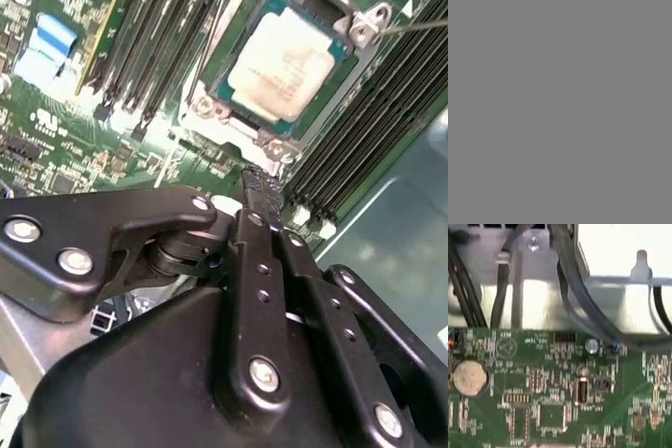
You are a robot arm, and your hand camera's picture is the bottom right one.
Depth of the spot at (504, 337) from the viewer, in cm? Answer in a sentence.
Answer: The spot at (504, 337) is at a depth of 22.6 centimeters.
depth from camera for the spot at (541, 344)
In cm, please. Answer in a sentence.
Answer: Looking through the camera, the spot at (541, 344) is about 22.6 centimeters away.
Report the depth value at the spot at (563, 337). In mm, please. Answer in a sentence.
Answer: The camera is separated from the spot at (563, 337) by 223 millimeters.
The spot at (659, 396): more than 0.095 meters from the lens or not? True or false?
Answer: true
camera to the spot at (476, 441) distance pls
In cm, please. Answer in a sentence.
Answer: In this image, the depth of the spot at (476, 441) is roughly 21.6 centimeters.
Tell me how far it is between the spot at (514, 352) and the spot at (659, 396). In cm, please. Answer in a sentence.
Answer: The distance of the spot at (514, 352) from the spot at (659, 396) is about 8.8 centimeters.
